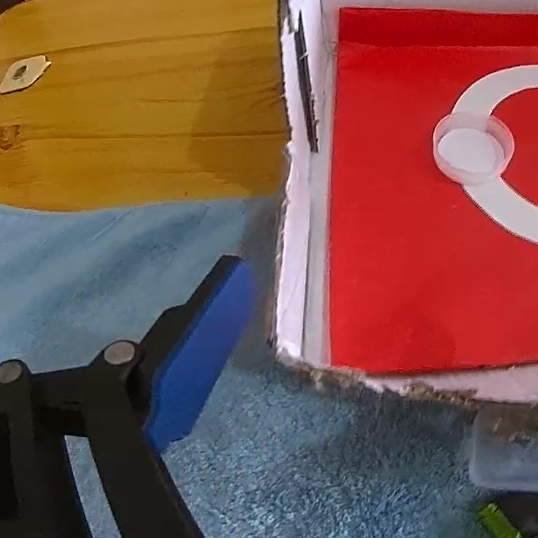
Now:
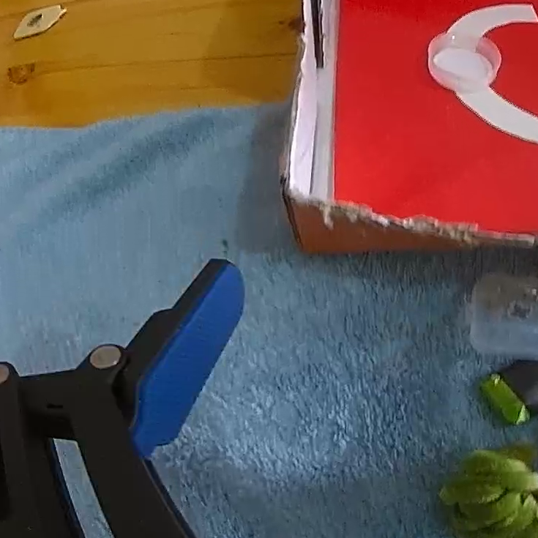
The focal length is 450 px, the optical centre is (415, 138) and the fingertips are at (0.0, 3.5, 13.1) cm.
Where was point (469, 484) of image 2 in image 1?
out of view
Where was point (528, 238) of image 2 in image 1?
[529, 400]
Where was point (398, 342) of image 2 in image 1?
[396, 468]
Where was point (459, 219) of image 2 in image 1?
[460, 366]
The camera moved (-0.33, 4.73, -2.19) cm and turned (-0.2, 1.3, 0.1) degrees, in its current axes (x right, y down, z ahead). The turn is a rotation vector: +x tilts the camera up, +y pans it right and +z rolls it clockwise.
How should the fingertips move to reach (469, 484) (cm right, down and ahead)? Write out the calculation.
Match in image 1: out of view, so can't triangulate
Estimated depth ≈ 10.8 cm
Right of the camera ≈ 1.7 cm
Down from the camera ≈ 10.7 cm
Offset = (right, down, depth) - fingertips = (1.7, 10.7, 10.8) - (0.0, 3.5, 13.1) = (1.7, 7.2, -2.3) cm
Between the fingers? no
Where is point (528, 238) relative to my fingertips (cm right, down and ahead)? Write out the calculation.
Match in image 1: (529, 400)
Lens distortion: too large to triangulate
Estimated depth ≈ 14.0 cm
Right of the camera ≈ 3.6 cm
Down from the camera ≈ 3.3 cm
Offset = (right, down, depth) - fingertips = (3.6, 3.3, 14.0) - (0.0, 3.5, 13.1) = (3.6, -0.2, 0.9) cm
Between the fingers? maybe
